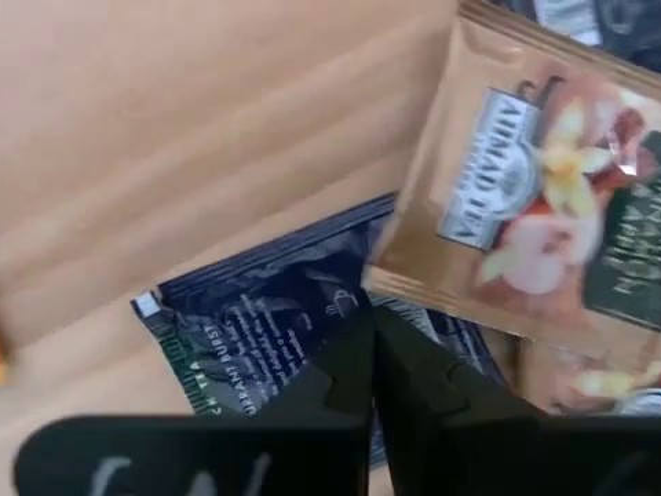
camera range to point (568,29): 9.5 centimeters.
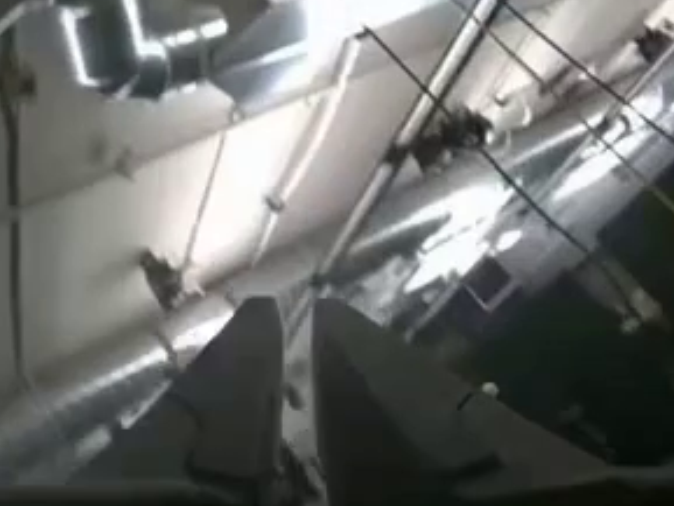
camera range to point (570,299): 590.5 centimeters.
